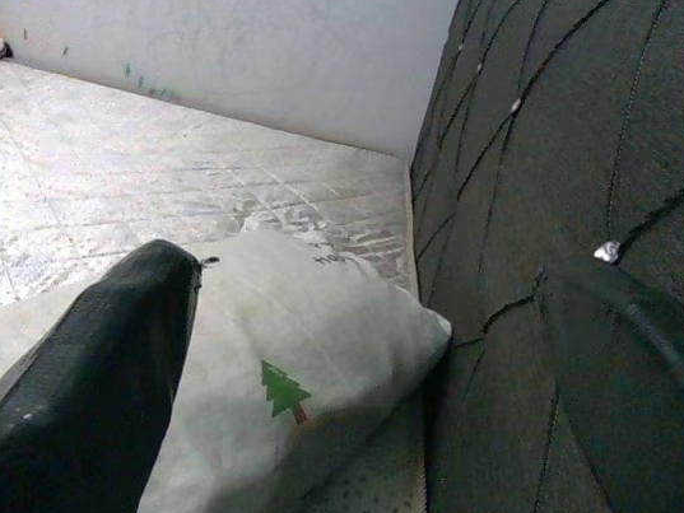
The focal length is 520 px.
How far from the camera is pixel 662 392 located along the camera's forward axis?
0.07 metres

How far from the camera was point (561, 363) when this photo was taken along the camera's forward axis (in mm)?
99

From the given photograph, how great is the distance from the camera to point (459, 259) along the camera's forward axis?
2.143 ft

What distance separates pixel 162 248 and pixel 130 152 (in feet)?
3.65

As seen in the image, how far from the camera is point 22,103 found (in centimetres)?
119.7

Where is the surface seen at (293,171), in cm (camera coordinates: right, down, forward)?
(-11.2, -19.8, 119.2)

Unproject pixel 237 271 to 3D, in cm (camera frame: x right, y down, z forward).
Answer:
(-10.9, 1.6, 53.9)

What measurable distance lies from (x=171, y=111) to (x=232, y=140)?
229 mm

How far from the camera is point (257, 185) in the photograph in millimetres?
1083

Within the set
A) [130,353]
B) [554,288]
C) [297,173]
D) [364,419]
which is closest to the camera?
[130,353]

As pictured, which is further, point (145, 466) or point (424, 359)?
point (424, 359)

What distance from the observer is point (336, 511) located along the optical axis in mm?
489

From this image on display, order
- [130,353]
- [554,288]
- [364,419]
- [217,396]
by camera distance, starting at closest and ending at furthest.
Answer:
[130,353]
[554,288]
[217,396]
[364,419]

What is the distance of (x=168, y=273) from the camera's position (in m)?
0.08

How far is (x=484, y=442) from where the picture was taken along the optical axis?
423 millimetres

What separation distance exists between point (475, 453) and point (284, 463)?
160mm

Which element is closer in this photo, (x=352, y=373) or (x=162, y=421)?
(x=162, y=421)

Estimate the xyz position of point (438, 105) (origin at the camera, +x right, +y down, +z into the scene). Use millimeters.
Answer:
(213, -335, 1141)

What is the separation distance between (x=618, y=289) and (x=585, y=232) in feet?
0.96

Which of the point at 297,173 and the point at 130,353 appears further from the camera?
the point at 297,173

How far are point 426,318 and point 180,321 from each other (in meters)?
0.53

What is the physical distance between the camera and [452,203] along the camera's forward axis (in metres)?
0.77

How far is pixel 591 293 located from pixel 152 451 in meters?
0.07
